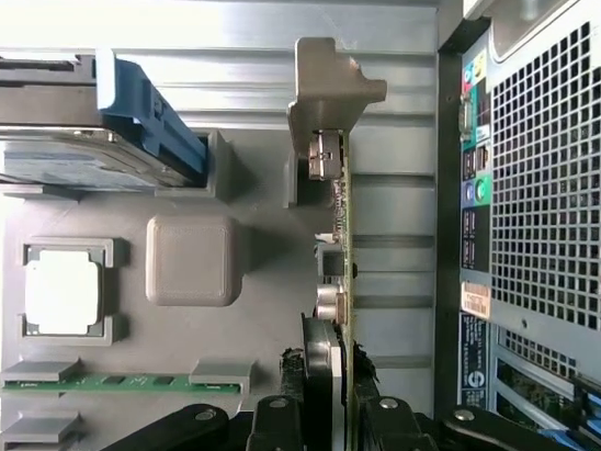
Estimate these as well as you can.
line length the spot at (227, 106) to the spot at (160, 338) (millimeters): 156
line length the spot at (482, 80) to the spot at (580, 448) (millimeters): 185
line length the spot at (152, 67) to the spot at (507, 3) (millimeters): 211
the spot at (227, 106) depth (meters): 0.285
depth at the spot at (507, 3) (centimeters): 21.4
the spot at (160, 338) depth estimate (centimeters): 27.4
